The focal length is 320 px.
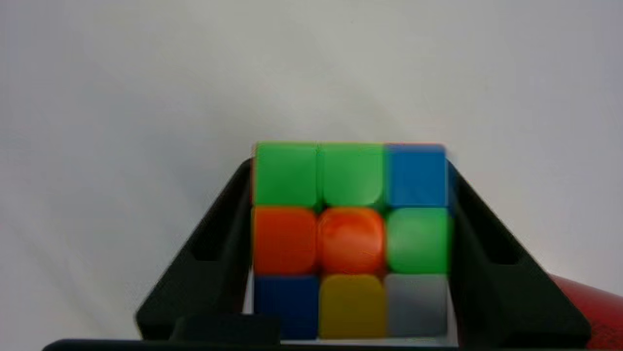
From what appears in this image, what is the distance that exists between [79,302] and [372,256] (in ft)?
0.493

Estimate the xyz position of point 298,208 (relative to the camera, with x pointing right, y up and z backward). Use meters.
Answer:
(-0.004, -0.009, -0.095)

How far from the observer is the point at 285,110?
177 millimetres

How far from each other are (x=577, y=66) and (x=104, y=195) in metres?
0.282

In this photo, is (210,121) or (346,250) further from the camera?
(210,121)

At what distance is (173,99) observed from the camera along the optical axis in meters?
0.168

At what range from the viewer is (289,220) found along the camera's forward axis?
9.4 centimetres

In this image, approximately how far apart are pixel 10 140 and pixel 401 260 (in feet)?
0.653

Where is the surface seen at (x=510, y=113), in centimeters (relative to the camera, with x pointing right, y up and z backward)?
(11.7, 3.8, -18.4)

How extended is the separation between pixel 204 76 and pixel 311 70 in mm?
60

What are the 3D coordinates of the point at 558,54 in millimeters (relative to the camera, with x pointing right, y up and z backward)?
(151, 75, -191)

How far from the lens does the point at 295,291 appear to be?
9.2 cm

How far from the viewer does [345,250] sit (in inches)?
3.68

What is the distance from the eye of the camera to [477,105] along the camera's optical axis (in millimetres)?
184

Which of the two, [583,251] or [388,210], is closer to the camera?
[388,210]

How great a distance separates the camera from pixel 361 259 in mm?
93

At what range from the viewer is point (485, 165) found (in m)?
0.180

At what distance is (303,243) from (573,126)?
19.4 centimetres

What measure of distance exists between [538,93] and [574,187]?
2.39 inches

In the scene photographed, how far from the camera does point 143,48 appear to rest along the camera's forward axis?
17.1cm

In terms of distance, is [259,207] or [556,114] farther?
[556,114]
